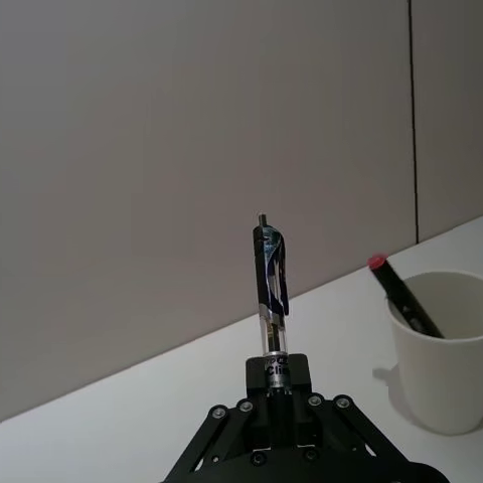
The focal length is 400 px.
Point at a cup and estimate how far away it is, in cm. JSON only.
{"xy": [446, 372], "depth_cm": 27.6}
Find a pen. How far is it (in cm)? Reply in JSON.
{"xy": [398, 294], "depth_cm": 30.4}
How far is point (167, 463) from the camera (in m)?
0.34
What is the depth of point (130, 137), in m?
0.38
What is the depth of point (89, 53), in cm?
33.9
